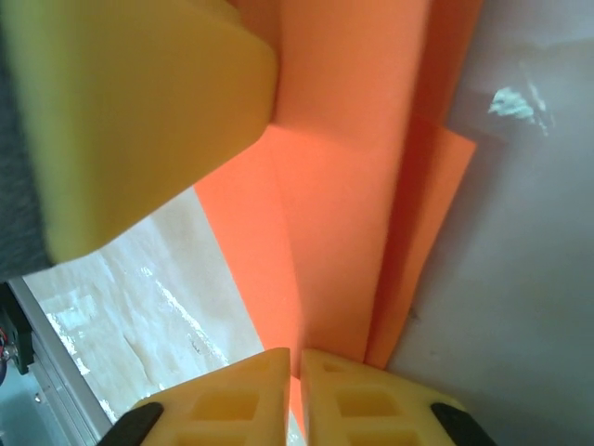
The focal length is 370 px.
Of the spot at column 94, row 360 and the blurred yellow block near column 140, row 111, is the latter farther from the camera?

No

